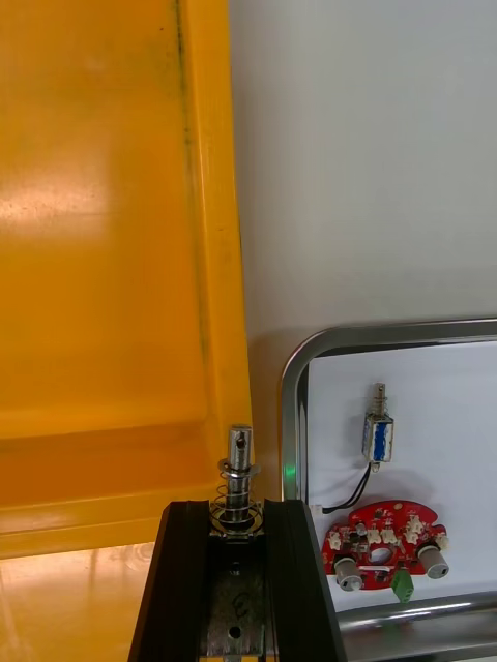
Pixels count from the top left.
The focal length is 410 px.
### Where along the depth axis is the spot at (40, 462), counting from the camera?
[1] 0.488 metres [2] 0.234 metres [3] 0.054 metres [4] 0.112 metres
2

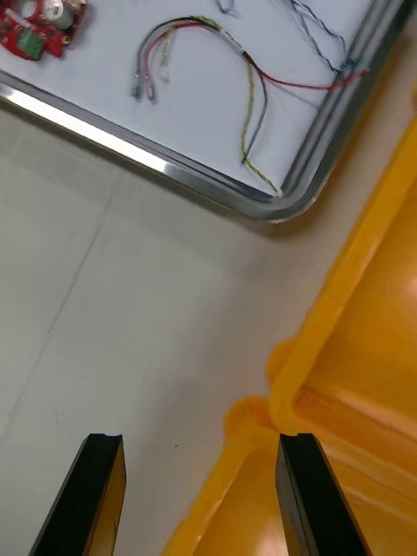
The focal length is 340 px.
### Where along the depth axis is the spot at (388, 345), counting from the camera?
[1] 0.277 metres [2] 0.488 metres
1

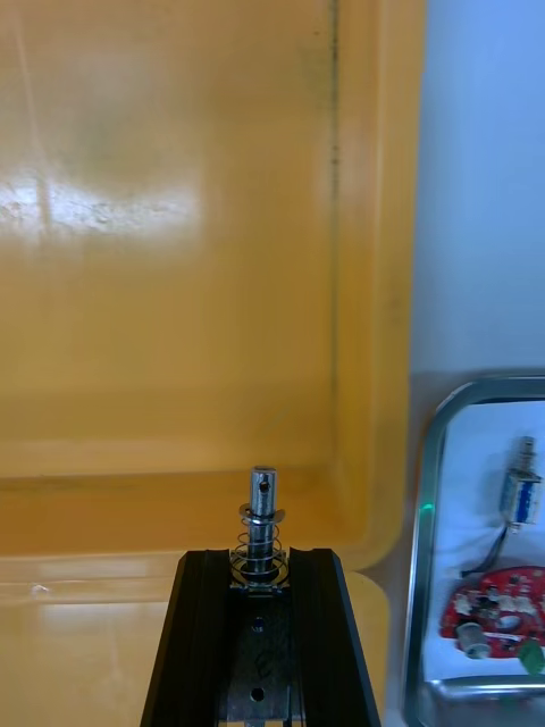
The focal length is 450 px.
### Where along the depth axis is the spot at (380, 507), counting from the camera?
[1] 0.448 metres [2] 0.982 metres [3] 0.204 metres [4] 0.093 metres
3

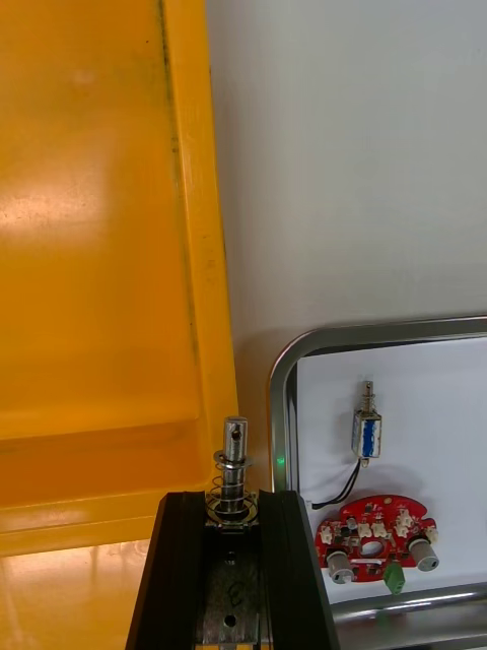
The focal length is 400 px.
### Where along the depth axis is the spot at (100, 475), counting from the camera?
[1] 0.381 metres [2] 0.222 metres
2

